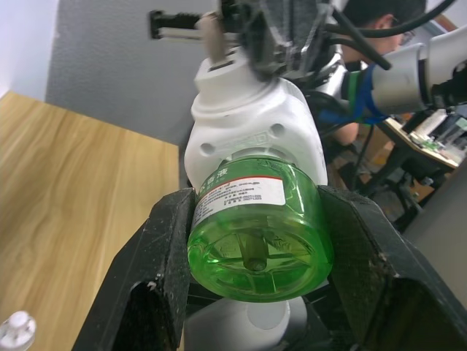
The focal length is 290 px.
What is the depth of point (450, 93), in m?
0.25
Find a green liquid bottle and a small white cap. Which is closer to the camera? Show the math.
Green liquid bottle: pixel (255, 234), depth ≈ 7.8 cm
Small white cap: pixel (16, 330), depth ≈ 23.5 cm
Compare the depths: 7.8 < 23.5
Closer: green liquid bottle
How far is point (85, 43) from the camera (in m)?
0.64
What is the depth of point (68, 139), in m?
0.45
